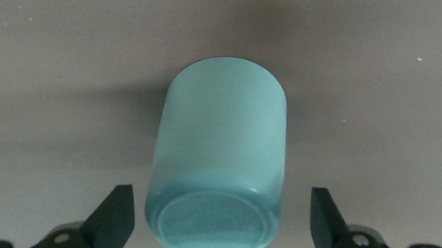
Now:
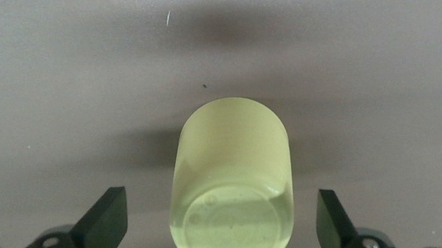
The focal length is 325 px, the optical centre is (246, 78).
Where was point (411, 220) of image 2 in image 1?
out of view
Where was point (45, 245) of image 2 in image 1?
on the gripper
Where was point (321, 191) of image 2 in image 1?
on the gripper
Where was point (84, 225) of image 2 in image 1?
on the gripper
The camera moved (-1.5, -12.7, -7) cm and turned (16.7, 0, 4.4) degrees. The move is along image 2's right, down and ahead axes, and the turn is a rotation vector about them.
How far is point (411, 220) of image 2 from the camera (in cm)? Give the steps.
Match in image 1: out of view, so can't triangulate
Depth ≈ 24.0 cm
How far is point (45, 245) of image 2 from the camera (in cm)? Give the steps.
Match in image 1: it moves with the camera, so can't triangulate
Depth ≈ 10.3 cm
